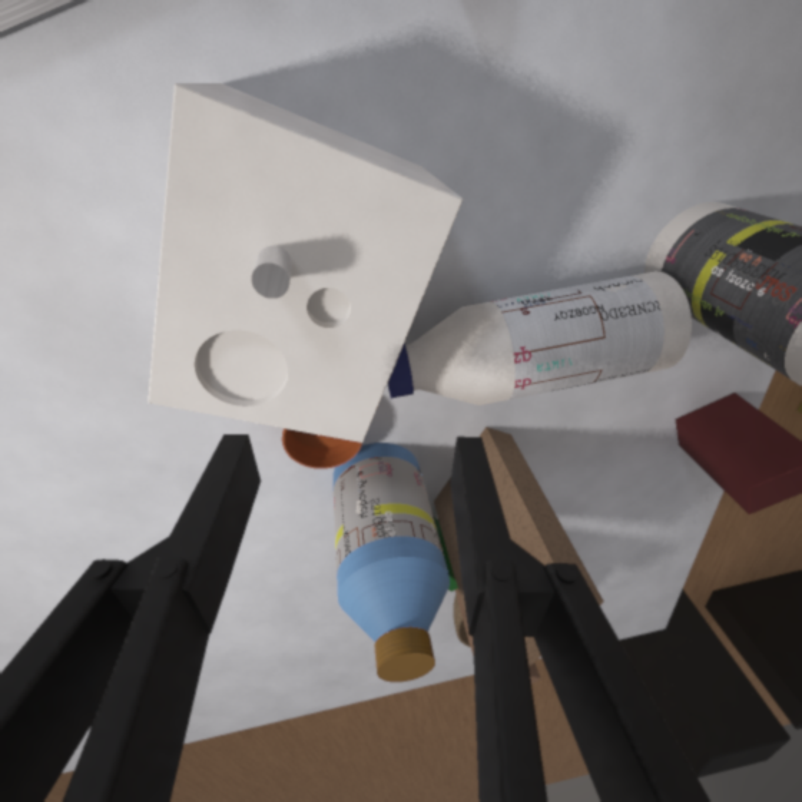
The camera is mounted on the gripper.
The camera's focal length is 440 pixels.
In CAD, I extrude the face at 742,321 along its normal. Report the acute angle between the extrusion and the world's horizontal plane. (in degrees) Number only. 0
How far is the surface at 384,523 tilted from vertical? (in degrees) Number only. 0
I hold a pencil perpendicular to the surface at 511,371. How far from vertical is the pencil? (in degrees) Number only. 8
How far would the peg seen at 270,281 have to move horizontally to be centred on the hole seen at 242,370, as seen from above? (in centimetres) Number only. 5
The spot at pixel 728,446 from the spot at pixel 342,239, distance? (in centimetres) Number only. 31
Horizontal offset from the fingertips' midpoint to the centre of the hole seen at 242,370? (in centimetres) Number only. 4
